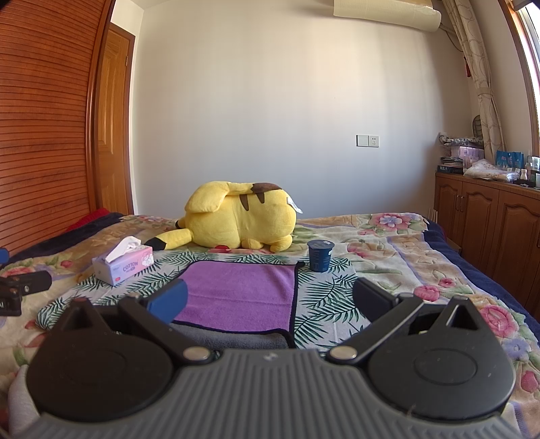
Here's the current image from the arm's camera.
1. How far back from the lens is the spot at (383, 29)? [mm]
The camera is 1353 millimeters from the spot at (383, 29).
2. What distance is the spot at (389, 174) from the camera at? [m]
The camera is 1.644 meters from the spot at (389, 174).
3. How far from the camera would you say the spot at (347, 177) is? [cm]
Maybe 169.1 centimeters.
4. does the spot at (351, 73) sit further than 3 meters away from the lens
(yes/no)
no
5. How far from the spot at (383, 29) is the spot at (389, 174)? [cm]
Somewhere around 118.1 centimeters.
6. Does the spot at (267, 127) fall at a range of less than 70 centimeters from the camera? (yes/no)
no
